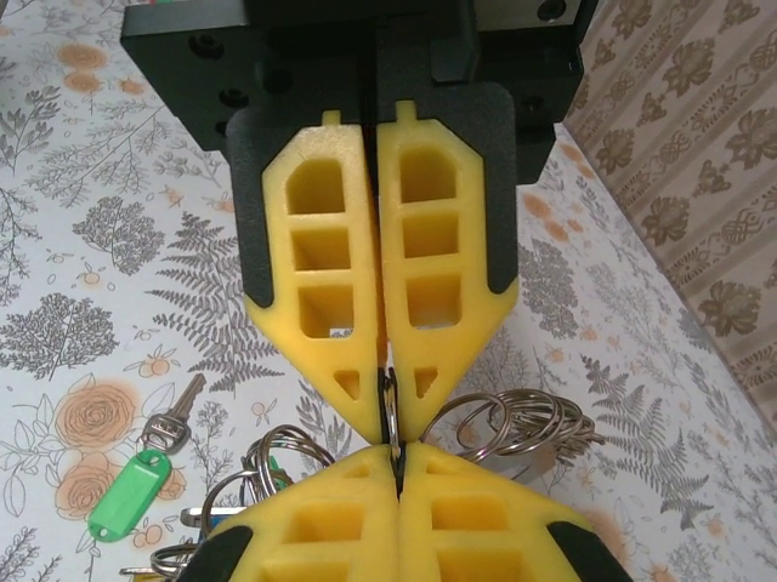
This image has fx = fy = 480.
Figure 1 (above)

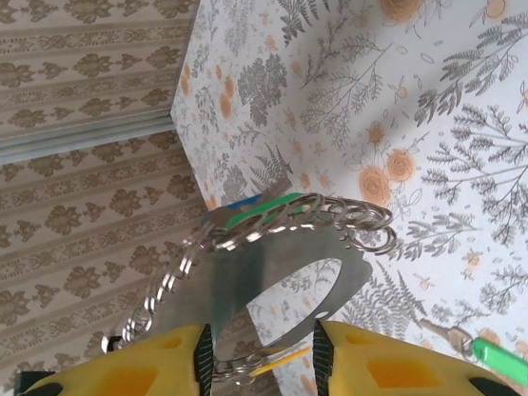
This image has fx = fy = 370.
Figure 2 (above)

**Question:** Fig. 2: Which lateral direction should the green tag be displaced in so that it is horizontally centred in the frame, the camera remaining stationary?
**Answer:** left

